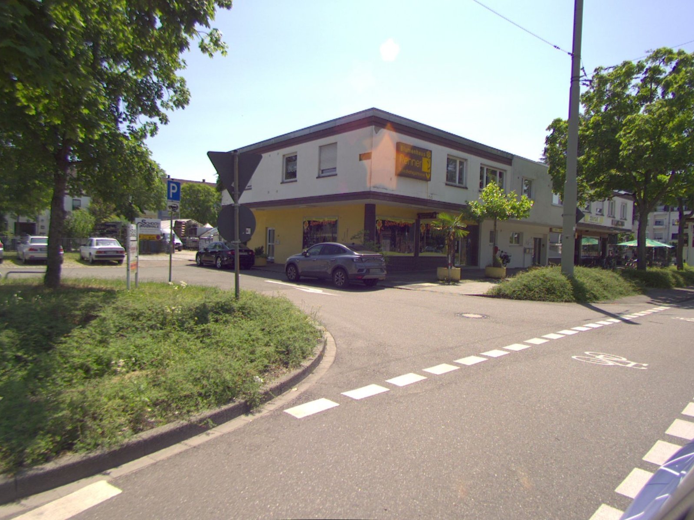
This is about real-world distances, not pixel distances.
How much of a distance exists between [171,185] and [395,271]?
40.4ft

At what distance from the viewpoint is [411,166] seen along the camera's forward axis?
19.5 metres

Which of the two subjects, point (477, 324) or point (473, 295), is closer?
point (477, 324)

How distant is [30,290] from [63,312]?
6544 mm

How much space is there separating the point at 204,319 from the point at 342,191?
14.5m

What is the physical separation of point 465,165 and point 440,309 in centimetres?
1424

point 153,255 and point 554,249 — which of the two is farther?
point 554,249

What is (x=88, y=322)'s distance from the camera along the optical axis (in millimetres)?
4990

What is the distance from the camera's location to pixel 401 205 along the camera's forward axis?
22250mm

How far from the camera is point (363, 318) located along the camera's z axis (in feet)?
30.0

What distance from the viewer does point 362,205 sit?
70.2ft

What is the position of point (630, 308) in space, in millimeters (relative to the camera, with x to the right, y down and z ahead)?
(8021, 1323, 12590)

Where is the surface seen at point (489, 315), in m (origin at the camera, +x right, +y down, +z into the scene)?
(3.29, 1.23, 10.14)

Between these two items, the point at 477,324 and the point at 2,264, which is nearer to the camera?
the point at 477,324

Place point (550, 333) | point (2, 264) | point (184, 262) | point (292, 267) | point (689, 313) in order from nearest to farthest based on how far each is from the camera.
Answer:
point (550, 333) < point (689, 313) < point (292, 267) < point (2, 264) < point (184, 262)

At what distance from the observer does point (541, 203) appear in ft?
93.8

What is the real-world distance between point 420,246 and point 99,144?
17.8 m

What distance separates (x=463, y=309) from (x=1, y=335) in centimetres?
926

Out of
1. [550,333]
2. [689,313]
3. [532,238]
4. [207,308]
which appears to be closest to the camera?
[207,308]

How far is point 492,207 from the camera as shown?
20405 mm

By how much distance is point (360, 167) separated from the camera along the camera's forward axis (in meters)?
18.6

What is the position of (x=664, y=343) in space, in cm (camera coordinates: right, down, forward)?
(536, 135, 755)

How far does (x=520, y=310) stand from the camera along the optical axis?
36.6 feet
